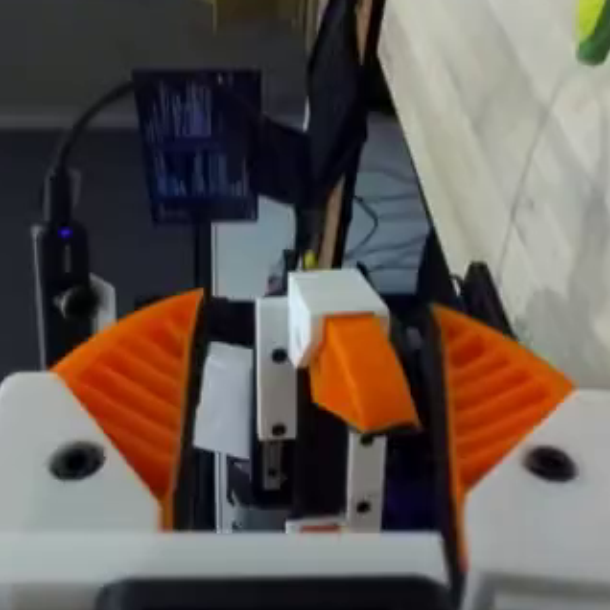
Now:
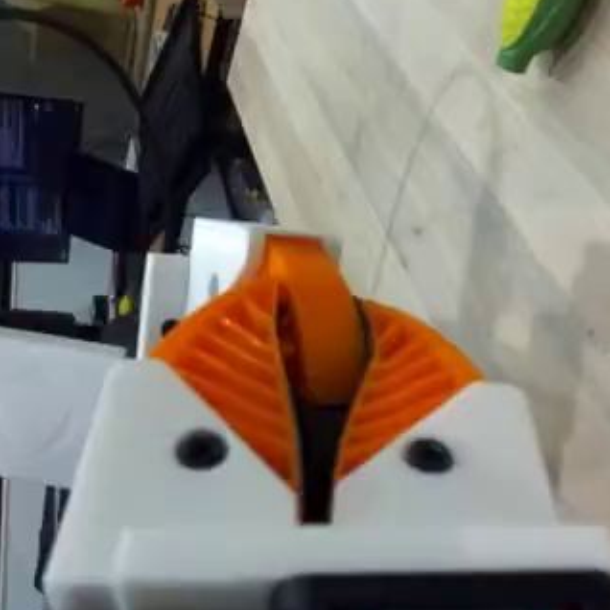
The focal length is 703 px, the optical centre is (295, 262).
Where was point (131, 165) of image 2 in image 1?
[306, 125]
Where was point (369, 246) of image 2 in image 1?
[495, 221]
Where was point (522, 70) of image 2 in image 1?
[602, 59]
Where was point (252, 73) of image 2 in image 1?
[396, 43]
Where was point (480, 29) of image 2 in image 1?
[576, 14]
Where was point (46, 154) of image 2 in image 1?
[232, 121]
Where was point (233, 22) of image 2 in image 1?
out of view
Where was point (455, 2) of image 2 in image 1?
out of view
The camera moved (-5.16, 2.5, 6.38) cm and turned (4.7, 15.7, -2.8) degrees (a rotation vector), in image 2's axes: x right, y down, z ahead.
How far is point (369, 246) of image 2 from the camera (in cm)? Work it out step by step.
Same point in image 1: (495, 221)
Lens distortion: small
With the camera's turn undone = (495, 221) rotated by (-4.7, -15.7, 2.8) degrees = (297, 284)
Shift in x = 297 - 369 = -72 px
Pixels from centre = 297 - 295 = 2 px
Depth = (focal length * move right - pixels from centre * move ahead) / shift = (703 * (-5.16) - 2 * 6.38) / (-72) = (-3627.48 - 12.76) / (-72) = -3640.24 / (-72) = 50.6 cm
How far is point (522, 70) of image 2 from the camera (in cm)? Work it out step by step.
Same point in image 1: (602, 59)
Lens distortion: small
With the camera's turn undone = (602, 59) rotated by (-4.7, -15.7, 2.8) degrees = (396, 142)
Shift in x = 396 - 522 = -126 px
Pixels from centre = 396 - 295 = 101 px
Depth = (focal length * move right - pixels from centre * move ahead) / shift = (703 * (-5.16) - 101 * 6.38) / (-126) = (-3627.48 - 644.38) / (-126) = -4271.86 / (-126) = 33.9 cm
